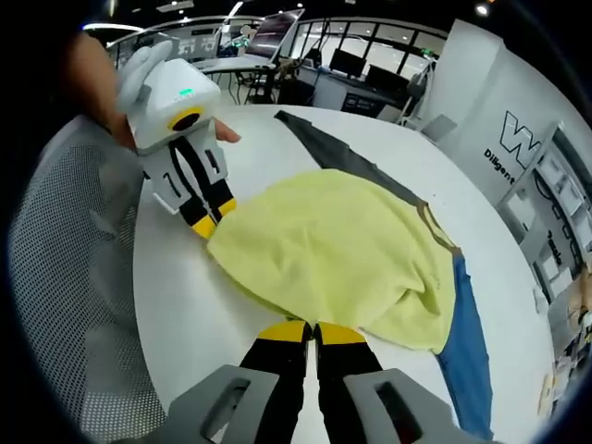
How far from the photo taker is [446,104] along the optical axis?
58.09 inches

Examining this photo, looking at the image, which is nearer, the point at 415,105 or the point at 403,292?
the point at 403,292

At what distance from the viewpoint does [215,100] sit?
0.343ft

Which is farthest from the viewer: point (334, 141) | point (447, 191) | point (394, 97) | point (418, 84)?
point (394, 97)

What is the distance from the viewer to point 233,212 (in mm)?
184

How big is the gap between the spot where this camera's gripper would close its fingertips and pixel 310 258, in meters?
0.067

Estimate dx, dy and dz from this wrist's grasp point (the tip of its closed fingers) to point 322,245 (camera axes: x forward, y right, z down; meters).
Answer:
(0.076, 0.005, -0.040)

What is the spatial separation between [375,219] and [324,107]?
7.439ft

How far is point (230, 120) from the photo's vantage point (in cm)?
39.5

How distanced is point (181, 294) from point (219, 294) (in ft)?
0.131

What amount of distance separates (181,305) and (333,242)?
16.9 cm

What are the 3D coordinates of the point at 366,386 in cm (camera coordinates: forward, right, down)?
(4.6, 1.9, 5.0)

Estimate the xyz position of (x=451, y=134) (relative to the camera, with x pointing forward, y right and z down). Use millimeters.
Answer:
(1773, 1864, -1242)

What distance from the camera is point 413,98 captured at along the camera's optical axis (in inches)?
68.91

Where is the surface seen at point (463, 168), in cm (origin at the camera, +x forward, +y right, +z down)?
(179.7, 199.1, -79.0)

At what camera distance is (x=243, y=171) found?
0.928 ft

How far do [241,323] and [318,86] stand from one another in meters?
2.584

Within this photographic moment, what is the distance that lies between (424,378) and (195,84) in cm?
34.7

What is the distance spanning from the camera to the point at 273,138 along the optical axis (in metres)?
0.372

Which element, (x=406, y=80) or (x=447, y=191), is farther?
(x=406, y=80)

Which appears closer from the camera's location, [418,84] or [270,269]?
[270,269]

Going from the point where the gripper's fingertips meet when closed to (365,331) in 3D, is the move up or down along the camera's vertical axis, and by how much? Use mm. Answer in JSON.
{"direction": "down", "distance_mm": 48}

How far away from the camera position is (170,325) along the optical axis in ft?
0.435

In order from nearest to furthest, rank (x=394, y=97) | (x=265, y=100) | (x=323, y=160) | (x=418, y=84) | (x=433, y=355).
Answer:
(x=433, y=355)
(x=323, y=160)
(x=265, y=100)
(x=418, y=84)
(x=394, y=97)

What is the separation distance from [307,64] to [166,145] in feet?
10.036

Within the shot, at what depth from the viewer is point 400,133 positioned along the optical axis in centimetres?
69.2

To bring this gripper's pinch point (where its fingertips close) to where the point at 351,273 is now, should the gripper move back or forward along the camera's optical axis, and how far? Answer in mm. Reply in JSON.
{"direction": "forward", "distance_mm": 59}
